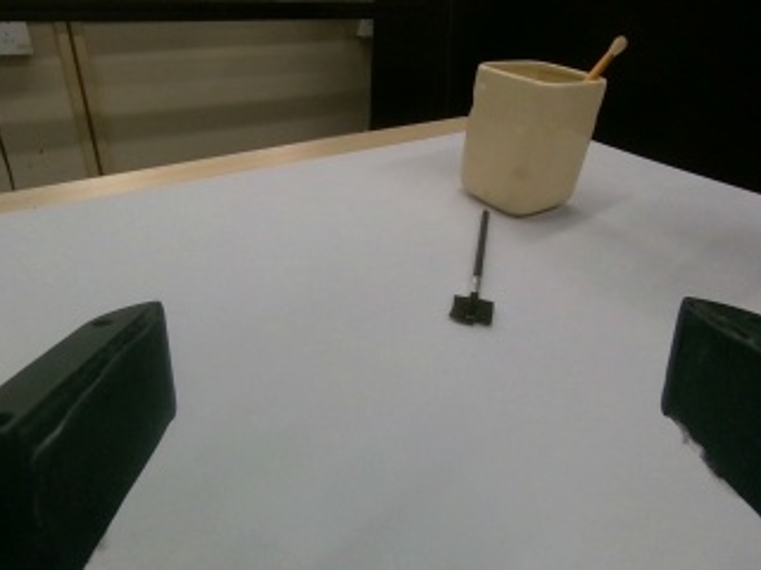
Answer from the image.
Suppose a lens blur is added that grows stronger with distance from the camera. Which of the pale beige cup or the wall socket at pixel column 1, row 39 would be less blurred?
the pale beige cup
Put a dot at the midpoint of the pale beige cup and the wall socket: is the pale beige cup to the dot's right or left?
right
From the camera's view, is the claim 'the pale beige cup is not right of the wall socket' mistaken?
yes
